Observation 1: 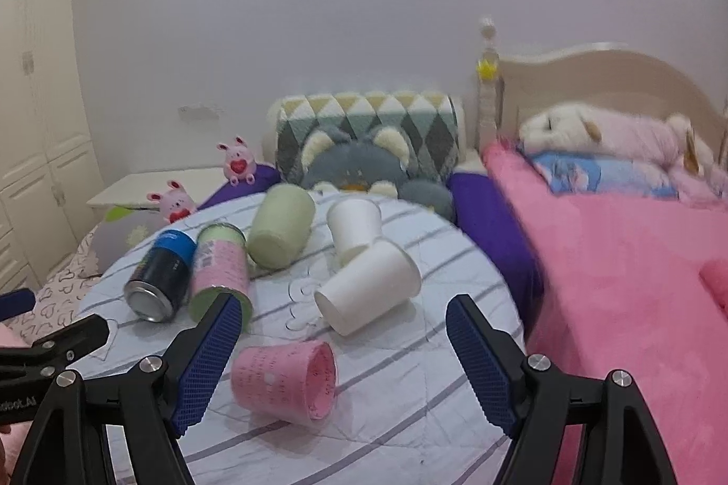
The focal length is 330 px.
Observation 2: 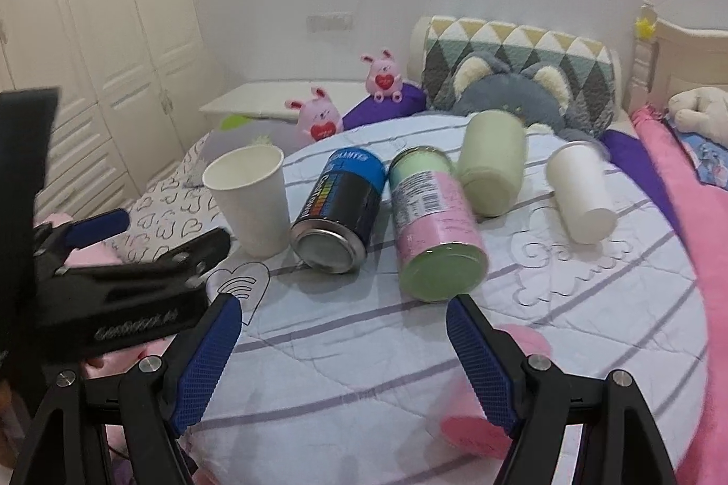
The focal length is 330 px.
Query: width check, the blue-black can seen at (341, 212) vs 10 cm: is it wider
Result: Nope.
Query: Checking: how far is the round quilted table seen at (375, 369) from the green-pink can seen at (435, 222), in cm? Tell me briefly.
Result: 11.2 cm or so.
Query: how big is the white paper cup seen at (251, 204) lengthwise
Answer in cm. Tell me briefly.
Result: It measures roughly 10.5 cm.
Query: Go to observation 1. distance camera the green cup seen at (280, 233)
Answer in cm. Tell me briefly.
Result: Roughly 38.6 cm.
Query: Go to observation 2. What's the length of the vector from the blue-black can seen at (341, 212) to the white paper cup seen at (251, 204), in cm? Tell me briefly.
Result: About 7.3 cm.
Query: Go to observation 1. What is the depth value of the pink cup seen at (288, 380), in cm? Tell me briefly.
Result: 19.5 cm.
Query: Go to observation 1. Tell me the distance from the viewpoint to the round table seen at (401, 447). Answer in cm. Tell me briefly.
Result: Estimated at 18.9 cm.
